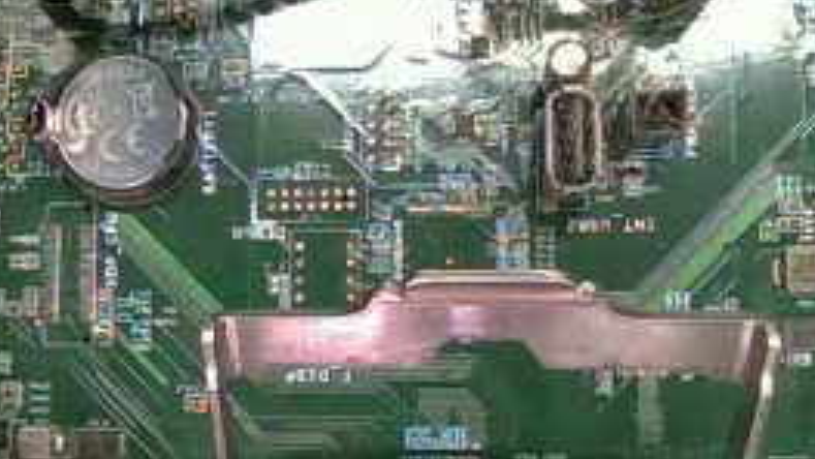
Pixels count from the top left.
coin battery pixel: column 119, row 128
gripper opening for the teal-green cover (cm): no teal-green cover in view
